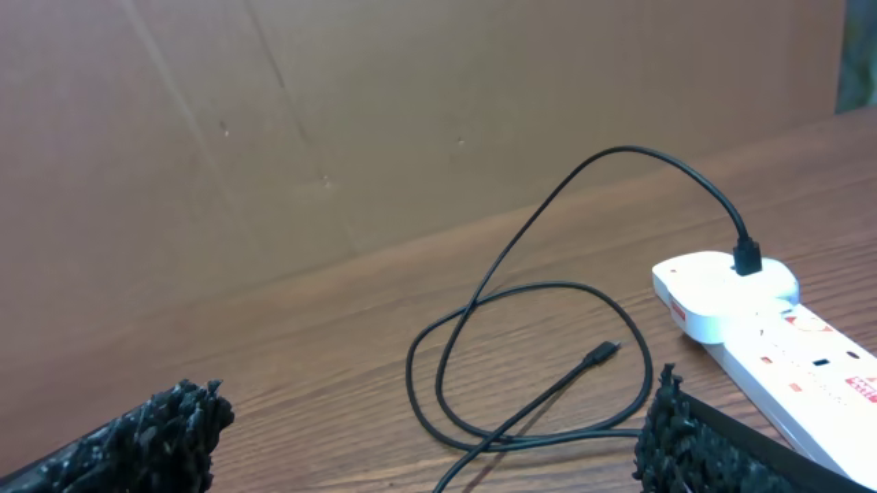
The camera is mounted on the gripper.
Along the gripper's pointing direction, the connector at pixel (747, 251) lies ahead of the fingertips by 17.9 centimetres.
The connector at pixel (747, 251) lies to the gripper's right.
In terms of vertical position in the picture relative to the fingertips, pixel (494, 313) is further up.
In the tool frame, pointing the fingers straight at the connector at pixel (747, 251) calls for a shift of 19.5 centimetres to the right and 4.7 centimetres down.
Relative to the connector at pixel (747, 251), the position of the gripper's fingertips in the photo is lower.
